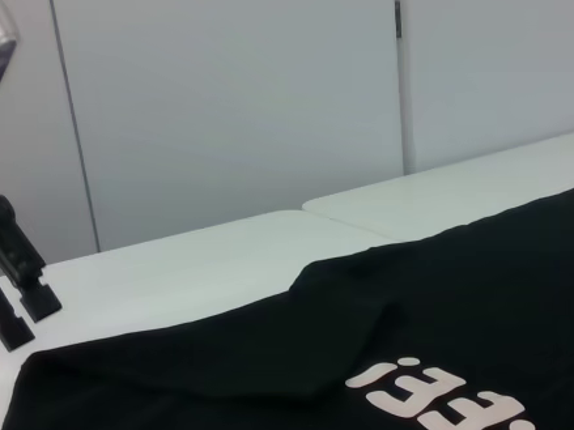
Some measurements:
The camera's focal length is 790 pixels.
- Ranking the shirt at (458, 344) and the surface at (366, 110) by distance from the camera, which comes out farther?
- My answer is the surface at (366, 110).
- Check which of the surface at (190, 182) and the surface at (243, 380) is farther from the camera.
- The surface at (190, 182) lies farther out.
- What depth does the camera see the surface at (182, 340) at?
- Close to 55 cm.
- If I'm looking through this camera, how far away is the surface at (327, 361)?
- Its depth is about 50 cm.
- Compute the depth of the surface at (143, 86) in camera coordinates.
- I'd estimate 87 cm.
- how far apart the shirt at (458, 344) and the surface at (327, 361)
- About 9 cm, straight-line.
